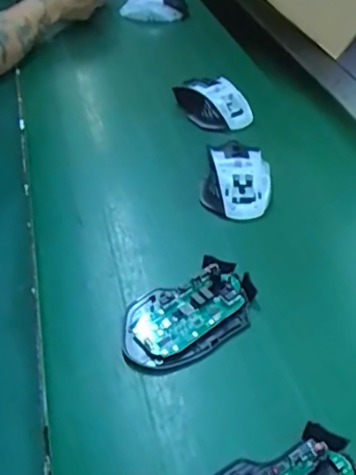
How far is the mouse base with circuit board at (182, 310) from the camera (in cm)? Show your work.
Opposite edges: (124, 358), (250, 276)
Physical size ~ 11.8 cm
Size in pixels = sqrt((250 - 124)**2 + (358 - 276)**2) = 150 px
Focal length ~ 550 px
Distance = focal length * physical size / size in pixels = 550 * 11.8 / 150 = 43.3 cm
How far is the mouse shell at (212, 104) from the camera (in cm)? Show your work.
Opposite edges: (177, 103), (249, 103)
Physical size ~ 8.7 cm
Size in pixels = 249 - 177 = 72 px
Distance = focal length * physical size / size in pixels = 550 * 8.7 / 72 = 66.5 cm
